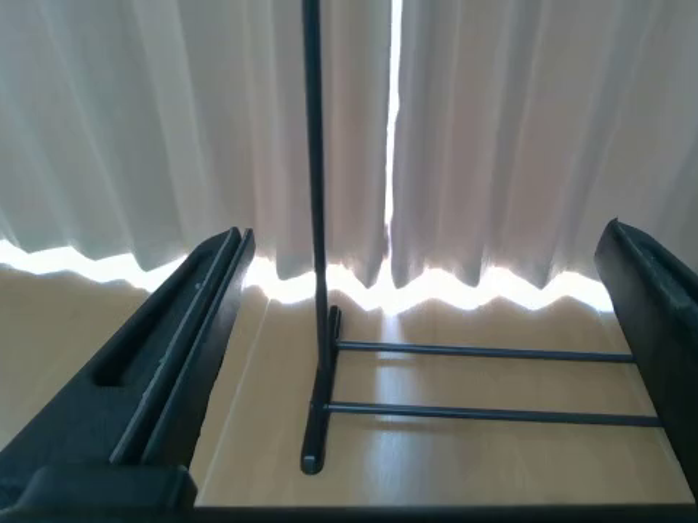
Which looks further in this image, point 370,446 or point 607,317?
point 607,317

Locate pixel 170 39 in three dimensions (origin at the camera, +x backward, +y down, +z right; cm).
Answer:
(-90.1, -41.4, -33.1)

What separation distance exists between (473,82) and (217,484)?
851 millimetres

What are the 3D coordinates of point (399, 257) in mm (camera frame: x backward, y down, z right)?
(-1128, -10, 119)

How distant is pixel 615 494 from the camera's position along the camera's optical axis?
763 mm

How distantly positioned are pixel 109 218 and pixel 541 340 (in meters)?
1.06

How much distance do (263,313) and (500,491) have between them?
627 mm

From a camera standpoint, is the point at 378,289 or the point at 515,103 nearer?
the point at 515,103

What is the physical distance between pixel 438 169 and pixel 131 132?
65.5cm

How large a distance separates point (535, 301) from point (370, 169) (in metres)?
0.53

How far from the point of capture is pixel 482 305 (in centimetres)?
113.3

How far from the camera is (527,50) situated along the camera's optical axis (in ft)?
2.70

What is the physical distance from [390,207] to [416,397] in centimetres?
41.7

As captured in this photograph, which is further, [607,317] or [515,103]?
[607,317]

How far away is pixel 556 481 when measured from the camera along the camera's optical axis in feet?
2.58

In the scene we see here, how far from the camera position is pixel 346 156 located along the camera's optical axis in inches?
39.50

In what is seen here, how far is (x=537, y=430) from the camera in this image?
86.4 centimetres

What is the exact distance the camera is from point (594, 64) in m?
0.82

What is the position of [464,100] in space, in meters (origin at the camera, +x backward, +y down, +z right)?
(-0.904, -0.314, 0.224)

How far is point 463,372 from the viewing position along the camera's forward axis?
977mm

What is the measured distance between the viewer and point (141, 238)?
46.82 inches
